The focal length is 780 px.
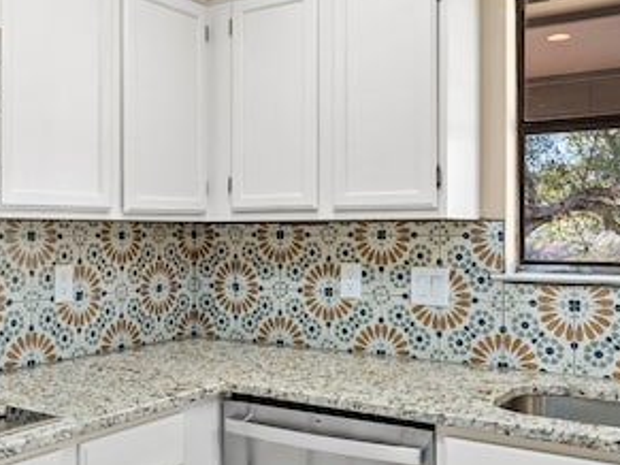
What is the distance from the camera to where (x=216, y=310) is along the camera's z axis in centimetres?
299

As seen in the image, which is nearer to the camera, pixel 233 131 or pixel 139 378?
pixel 139 378

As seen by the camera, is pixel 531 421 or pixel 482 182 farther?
pixel 482 182

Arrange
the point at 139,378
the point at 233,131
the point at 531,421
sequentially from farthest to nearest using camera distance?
the point at 233,131, the point at 139,378, the point at 531,421

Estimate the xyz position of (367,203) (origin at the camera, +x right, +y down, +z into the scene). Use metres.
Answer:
(0.17, -0.09, 2.38)

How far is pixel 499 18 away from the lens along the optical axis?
250 centimetres

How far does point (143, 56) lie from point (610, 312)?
1.57 m

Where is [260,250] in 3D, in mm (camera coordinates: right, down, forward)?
(-188, 68, 2891)

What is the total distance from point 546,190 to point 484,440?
3.22 feet

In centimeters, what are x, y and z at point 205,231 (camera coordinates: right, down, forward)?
(-41, 0, 302)

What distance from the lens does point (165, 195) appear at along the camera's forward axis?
8.08ft

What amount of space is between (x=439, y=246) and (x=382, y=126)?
46 cm

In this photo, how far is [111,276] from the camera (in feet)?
8.69

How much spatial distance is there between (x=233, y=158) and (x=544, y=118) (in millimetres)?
1005

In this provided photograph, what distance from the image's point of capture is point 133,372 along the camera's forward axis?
2288 millimetres

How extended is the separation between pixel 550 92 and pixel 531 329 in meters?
0.75

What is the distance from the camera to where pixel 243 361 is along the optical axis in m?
2.50

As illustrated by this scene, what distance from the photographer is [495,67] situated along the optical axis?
98.6 inches

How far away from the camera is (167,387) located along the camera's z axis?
2084 mm

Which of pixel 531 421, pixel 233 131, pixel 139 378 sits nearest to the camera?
pixel 531 421

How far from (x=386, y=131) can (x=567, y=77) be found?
0.62 m

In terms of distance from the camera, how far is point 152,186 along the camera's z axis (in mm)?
2411

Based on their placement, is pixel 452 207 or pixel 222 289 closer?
pixel 452 207
